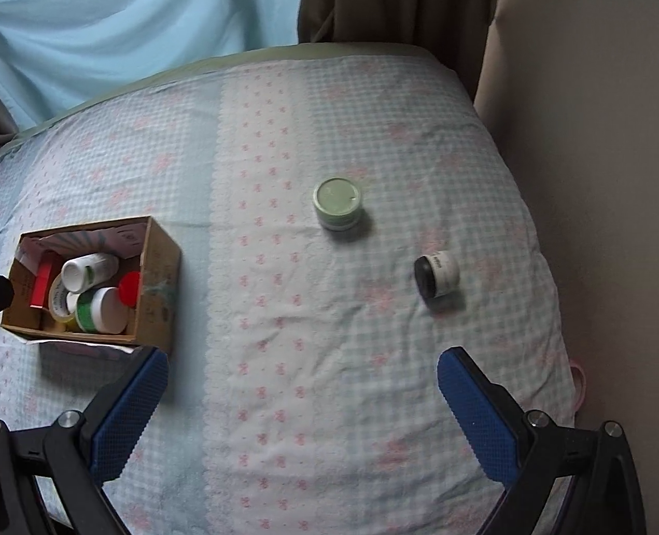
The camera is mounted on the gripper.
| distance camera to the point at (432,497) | 29.5cm |
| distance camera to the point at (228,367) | 37.5cm |
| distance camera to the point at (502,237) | 42.4cm |
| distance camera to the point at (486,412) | 7.7cm |
